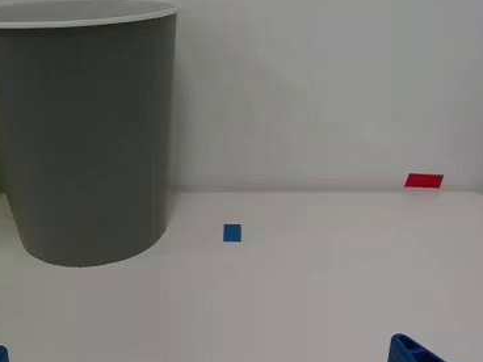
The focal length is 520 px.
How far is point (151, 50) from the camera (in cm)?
42.5
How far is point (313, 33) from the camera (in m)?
0.546
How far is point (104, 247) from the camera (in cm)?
50.4
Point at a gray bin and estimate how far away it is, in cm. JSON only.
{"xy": [78, 142], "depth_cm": 44.5}
